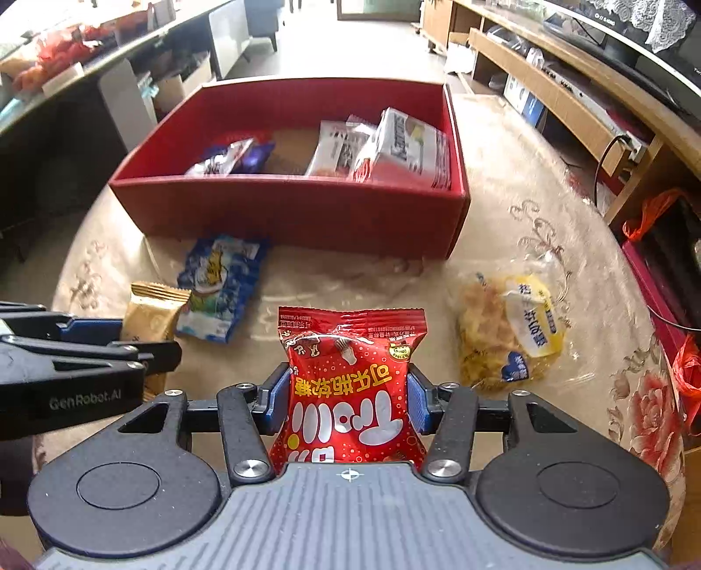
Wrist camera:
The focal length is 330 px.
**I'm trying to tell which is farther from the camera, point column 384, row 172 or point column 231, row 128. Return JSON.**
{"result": "point column 231, row 128"}

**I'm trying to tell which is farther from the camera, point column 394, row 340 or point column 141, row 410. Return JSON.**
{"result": "point column 394, row 340"}

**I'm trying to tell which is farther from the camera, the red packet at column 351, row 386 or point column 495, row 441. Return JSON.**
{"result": "point column 495, row 441"}

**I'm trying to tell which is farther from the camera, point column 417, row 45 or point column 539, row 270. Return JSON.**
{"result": "point column 417, row 45"}

